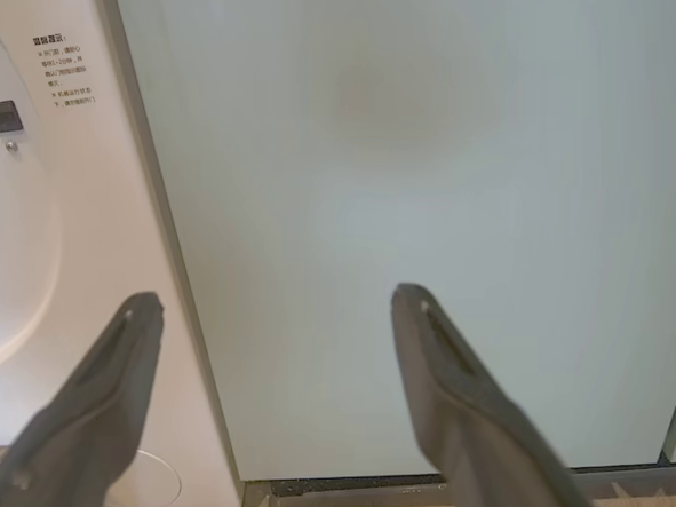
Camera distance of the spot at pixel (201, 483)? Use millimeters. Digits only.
585
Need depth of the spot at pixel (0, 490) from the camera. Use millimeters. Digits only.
62
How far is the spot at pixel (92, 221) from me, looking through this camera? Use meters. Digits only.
0.406
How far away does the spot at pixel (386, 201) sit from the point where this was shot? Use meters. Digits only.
0.412
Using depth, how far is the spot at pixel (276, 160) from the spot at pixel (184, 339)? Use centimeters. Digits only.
18.7
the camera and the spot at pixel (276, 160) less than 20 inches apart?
Yes
